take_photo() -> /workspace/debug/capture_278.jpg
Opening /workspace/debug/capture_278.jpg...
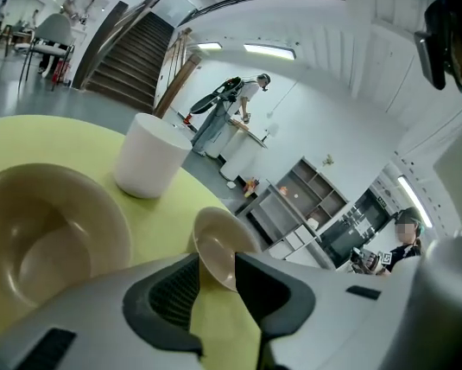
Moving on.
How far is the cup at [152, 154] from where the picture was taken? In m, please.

0.12 metres

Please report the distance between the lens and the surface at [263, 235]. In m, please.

1.93 metres

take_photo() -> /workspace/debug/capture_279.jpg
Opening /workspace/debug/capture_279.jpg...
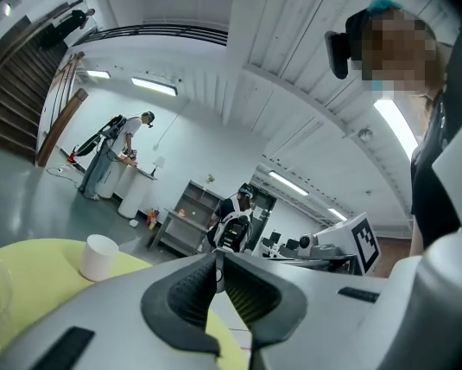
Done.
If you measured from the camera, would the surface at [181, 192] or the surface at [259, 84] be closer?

the surface at [259, 84]

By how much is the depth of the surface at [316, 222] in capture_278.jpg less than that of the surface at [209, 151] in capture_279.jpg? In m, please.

0.88 metres

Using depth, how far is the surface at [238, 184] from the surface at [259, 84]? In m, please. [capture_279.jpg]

1.63 metres

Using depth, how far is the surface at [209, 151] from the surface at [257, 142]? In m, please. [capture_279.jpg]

1.01 metres

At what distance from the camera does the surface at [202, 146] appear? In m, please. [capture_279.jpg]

2.38 metres

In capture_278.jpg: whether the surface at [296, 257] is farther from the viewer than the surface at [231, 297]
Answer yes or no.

yes

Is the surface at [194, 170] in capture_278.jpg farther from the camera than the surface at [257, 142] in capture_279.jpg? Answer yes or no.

no

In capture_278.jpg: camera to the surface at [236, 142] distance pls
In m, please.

2.40 metres

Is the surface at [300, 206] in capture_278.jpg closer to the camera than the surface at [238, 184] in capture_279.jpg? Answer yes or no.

yes

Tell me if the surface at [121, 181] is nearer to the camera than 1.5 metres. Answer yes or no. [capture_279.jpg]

no

